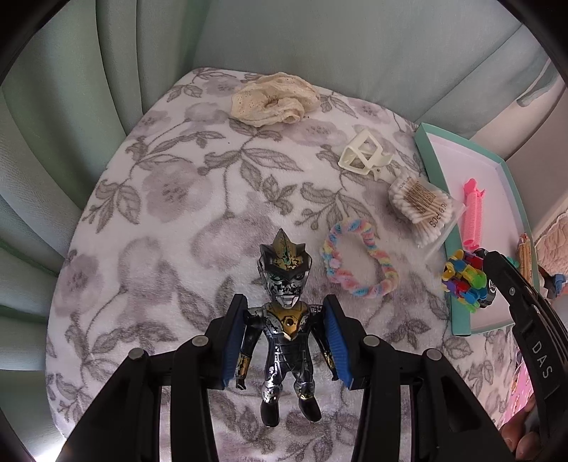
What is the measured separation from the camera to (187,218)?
0.168 metres

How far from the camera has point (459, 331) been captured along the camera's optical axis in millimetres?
156

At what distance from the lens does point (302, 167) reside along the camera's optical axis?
0.209 metres

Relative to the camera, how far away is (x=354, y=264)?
0.176 meters

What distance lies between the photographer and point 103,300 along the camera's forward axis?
127 millimetres

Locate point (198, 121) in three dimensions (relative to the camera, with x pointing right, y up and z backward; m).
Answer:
(-0.100, 0.144, -0.214)

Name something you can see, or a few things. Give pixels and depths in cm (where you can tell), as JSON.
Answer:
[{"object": "teal tray", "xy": [431, 170], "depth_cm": 23.1}, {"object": "cream lace scrunchie", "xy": [273, 99]}, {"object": "rainbow scrunchie", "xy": [359, 259], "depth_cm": 17.9}]

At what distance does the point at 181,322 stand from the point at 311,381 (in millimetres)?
97

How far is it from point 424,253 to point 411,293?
0.050 m

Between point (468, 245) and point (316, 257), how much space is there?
0.199 metres

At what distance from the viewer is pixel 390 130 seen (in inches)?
10.73

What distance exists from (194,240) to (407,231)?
203 mm

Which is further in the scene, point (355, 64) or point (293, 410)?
point (355, 64)

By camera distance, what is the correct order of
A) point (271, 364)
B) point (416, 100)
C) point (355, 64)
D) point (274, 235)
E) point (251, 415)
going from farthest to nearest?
point (416, 100) > point (355, 64) > point (274, 235) > point (251, 415) > point (271, 364)

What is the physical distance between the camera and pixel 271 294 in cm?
10.6

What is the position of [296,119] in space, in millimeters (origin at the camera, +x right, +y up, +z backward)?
(15, 139, -215)

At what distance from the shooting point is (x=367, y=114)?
0.906 ft

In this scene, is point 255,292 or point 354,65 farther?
point 354,65
